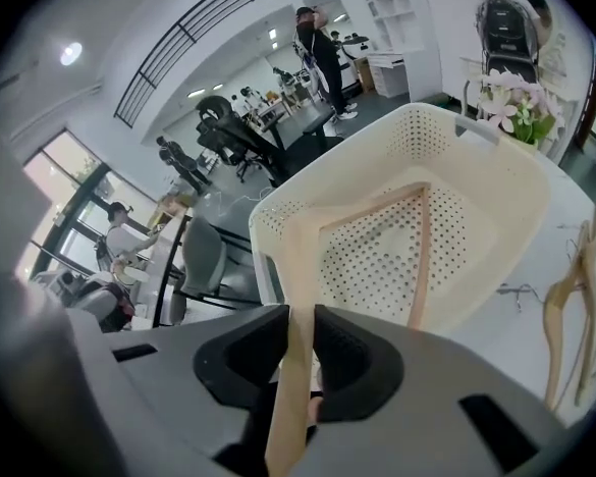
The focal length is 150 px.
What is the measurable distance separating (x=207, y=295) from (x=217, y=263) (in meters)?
0.240

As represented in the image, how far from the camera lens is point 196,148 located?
14.000ft

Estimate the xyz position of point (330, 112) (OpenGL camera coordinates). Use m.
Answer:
(0.184, 0.726, -0.719)

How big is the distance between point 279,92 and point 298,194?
4.872 m

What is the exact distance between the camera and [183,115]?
3279 millimetres

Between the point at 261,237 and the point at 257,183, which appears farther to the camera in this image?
the point at 257,183

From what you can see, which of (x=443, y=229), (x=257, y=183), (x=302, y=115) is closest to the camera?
(x=443, y=229)

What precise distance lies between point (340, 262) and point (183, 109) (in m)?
5.981

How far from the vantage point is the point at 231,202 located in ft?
7.798

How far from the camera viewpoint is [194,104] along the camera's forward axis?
315.6 centimetres

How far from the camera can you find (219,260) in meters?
0.931

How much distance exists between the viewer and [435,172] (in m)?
0.227

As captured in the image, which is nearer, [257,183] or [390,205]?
[390,205]

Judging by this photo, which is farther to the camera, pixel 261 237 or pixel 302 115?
pixel 302 115

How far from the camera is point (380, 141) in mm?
214

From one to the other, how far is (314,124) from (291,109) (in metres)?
3.924

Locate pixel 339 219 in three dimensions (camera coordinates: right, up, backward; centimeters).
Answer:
(8.6, 3.9, -30.8)

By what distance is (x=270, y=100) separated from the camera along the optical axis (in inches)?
128.42

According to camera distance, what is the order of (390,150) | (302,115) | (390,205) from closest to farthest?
1. (390,150)
2. (390,205)
3. (302,115)

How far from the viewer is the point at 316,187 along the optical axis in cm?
25.5

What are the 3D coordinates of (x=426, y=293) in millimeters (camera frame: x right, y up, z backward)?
(194, -85, -186)

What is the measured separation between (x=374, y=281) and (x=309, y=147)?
1.140m

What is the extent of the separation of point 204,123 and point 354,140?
2.405 metres
